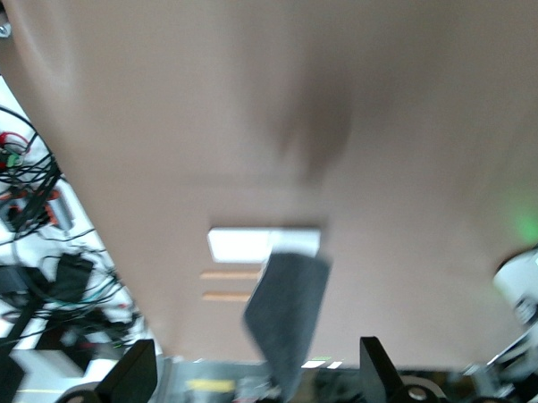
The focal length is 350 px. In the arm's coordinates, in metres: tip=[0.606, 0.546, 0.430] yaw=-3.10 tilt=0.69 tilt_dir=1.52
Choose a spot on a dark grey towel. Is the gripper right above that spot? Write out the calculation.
Dark grey towel: at (282, 310)
Spot straight below the gripper: (290, 34)
Error right in the image: about 0.004 m
Error up in the image: about -0.187 m
Image right, in the arm's axes = (cos(yaw), sin(yaw)) = (cos(-3.10), sin(-3.10)) = (-0.999, -0.042)
Image up, in the arm's axes = (-sin(yaw), cos(yaw)) = (0.042, -0.999)
Move = error right * image right + error up * image up = 0.004 * (-0.999, -0.042) + (-0.187) * (0.042, -0.999) = (-0.012, 0.187) m
New position = tip + move = (0.606, 0.546) + (-0.012, 0.187) = (0.594, 0.733) m
Length of the move = sqrt((-0.012)^2 + 0.187^2) = 0.187 m
Lined up (within 0.02 m)? 0.187 >= 0.02, so no
